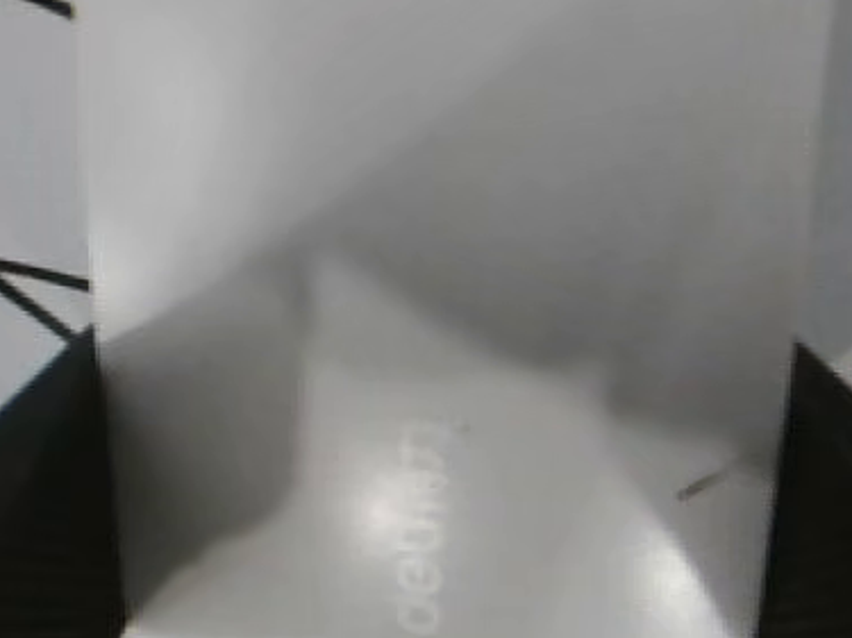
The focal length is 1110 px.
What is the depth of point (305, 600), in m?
0.102
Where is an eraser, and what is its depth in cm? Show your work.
Position in the image: (457, 175)
Endpoints: (89, 244), (803, 244)
Span in the image = 803 - 89 = 714 px
Physical span ~ 6.0 cm
Distance from the camera = focal length * physical span / span in the image = 1110 * 6.0 / 714 = 9.3 cm
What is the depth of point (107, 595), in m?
0.101
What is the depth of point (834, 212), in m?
0.123
